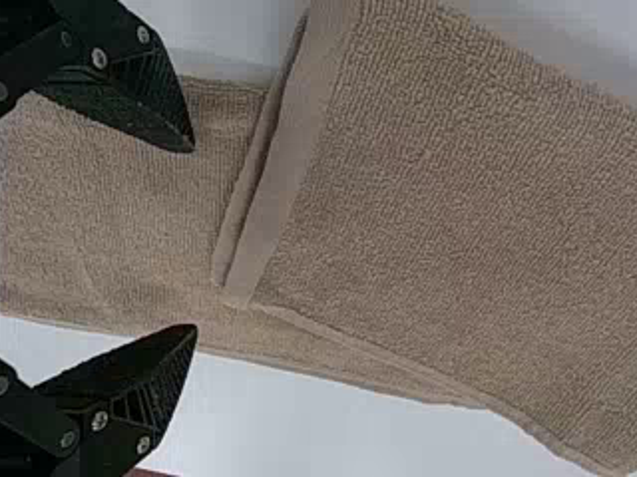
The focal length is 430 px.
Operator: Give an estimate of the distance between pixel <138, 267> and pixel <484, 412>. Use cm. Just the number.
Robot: 23.6
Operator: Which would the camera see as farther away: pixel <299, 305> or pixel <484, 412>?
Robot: pixel <484, 412>
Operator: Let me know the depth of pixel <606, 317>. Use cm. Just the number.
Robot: 19.9
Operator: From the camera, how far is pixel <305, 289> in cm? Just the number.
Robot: 22.2
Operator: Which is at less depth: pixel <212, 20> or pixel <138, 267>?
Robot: pixel <212, 20>
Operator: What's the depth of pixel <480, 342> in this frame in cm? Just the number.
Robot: 22.2
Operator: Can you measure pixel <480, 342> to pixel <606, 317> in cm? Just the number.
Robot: 6.2
